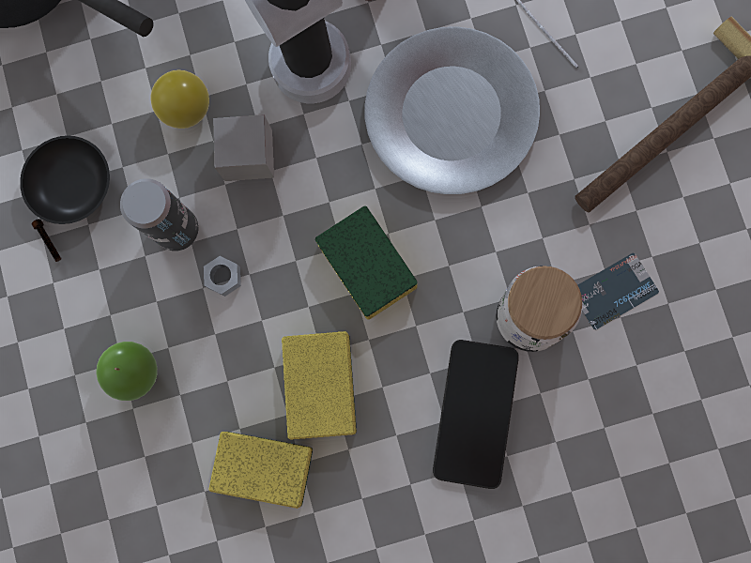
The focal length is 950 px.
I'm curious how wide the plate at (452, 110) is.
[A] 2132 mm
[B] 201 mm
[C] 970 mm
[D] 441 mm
B
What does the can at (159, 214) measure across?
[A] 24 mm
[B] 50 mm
B
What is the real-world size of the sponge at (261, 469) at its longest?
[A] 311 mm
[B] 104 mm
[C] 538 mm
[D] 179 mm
B
